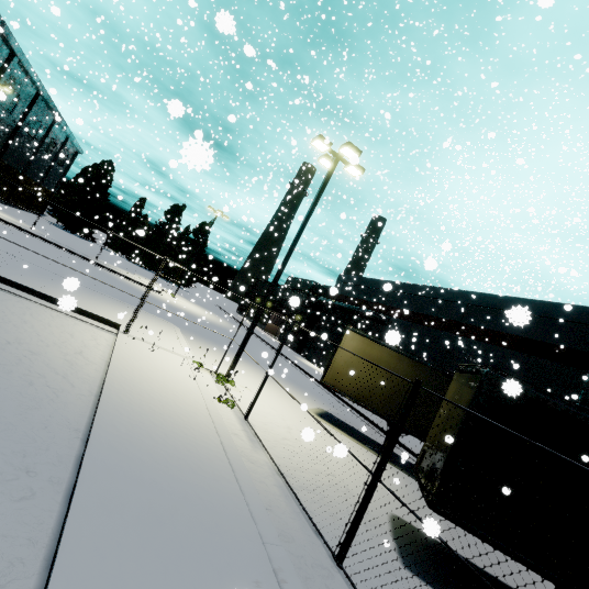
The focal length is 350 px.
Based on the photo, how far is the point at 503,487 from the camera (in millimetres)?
6357

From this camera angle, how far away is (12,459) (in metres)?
4.27

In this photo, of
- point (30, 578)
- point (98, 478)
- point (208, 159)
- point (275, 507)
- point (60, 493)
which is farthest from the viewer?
point (275, 507)

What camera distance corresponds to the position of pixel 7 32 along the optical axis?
31.8 meters

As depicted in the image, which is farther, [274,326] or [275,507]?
[274,326]

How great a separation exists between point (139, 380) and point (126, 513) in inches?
182

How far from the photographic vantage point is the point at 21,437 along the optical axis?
4709mm

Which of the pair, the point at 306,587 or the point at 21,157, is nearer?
the point at 306,587

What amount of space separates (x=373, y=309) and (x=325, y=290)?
20.8 metres

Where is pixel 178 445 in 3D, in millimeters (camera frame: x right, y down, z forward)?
(-2081, 2699, 6327)

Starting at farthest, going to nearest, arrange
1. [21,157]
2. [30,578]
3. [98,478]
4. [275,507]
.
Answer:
[21,157]
[275,507]
[98,478]
[30,578]

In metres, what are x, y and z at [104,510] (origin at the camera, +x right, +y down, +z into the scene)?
(-2.16, 2.46, 4.03)

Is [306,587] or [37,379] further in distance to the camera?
[37,379]

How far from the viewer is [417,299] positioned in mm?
31074

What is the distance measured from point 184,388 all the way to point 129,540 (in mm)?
5821

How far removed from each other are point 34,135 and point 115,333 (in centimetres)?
5665

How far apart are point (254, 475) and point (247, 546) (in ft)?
7.92

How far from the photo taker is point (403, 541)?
7.84 m

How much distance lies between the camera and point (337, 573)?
536 centimetres

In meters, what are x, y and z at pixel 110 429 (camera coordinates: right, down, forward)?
(-3.00, 2.19, 5.72)

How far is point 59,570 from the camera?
10.2 feet

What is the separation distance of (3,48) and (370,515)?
5043 cm

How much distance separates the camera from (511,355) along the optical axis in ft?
72.9
